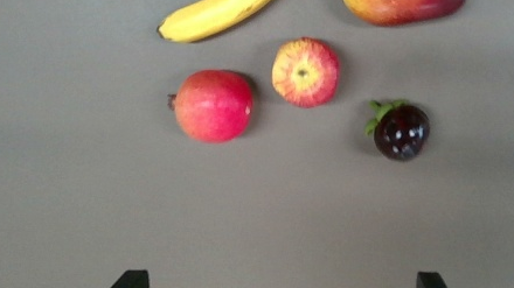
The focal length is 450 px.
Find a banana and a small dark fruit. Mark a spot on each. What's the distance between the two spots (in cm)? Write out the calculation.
Banana: pixel (226, 8), depth ~ 45.6 cm
Small dark fruit: pixel (398, 126), depth ~ 45.9 cm
Gap across the image ~ 21.1 cm
Depth gap = 45.9 - 45.6 = 0.3 cm
Total distance = sqrt(gap across the image**2 + depth gap**2) = sqrt(21.1**2 + 0.3**2) = 21.1 cm
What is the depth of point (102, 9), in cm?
49.9
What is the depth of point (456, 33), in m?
0.48
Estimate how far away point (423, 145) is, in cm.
46.7
